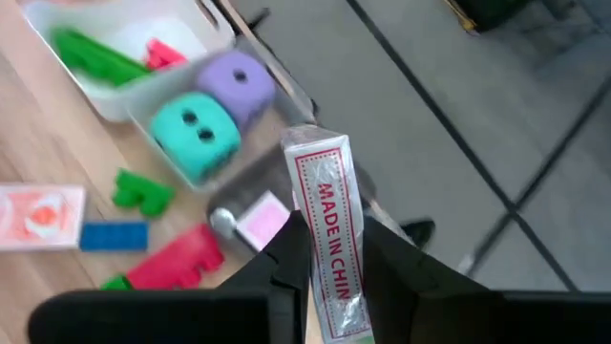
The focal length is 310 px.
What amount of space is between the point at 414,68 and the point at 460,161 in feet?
2.20

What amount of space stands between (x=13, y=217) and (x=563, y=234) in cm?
266.9

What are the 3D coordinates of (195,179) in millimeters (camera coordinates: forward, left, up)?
(345, 123, -6)

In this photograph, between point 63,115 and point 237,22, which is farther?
point 237,22

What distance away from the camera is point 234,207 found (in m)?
0.42

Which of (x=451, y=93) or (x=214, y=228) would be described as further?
(x=451, y=93)

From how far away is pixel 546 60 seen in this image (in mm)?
2656

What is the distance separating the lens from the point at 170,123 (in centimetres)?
34.1

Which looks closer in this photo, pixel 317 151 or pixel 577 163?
pixel 317 151

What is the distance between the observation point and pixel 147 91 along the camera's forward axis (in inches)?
14.13

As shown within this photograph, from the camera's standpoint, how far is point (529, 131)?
2.27 meters

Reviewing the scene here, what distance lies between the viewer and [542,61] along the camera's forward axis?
263.3cm

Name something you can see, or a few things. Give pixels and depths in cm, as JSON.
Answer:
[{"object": "wrapped card pack", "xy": [329, 240], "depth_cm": 9.3}]

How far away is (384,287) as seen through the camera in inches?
2.97

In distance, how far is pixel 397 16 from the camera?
7.032ft

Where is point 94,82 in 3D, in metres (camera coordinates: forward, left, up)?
(0.386, 0.264, 0.114)

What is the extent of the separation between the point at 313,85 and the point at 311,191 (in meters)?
1.66
